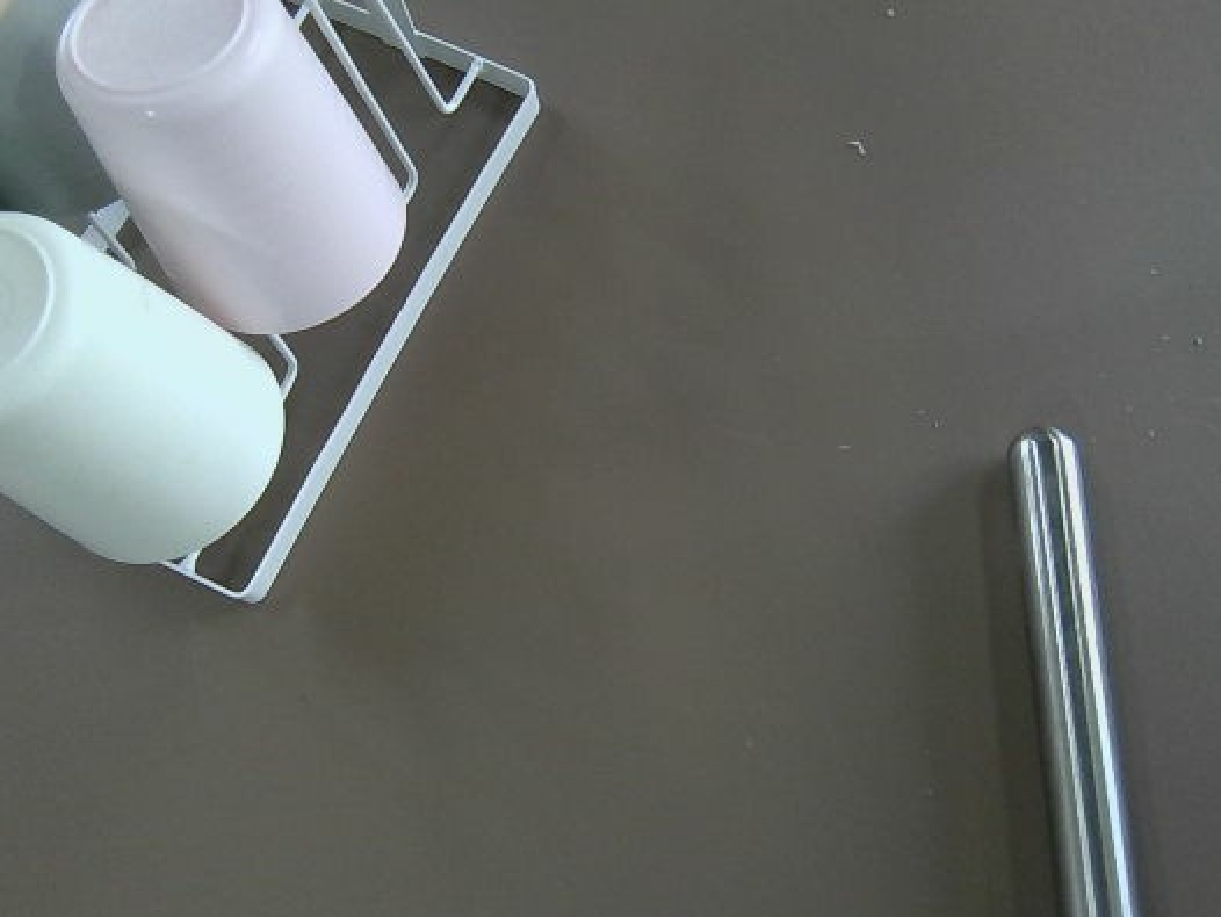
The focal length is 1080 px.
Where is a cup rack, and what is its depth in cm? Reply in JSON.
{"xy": [384, 17], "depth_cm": 36.3}
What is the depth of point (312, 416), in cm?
40.7
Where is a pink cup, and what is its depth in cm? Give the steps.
Location: (256, 182)
Edge pixels: (127, 206), (331, 80)
Span in the image = sqrt((331 - 127)**2 + (206 - 80)**2) = 240 px
Actual span ~ 6.3 cm
Distance = focal length * actual span / span in the image = 1080 * 6.3 / 240 = 28.4 cm
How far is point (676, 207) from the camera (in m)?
0.424
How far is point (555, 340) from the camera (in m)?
0.413
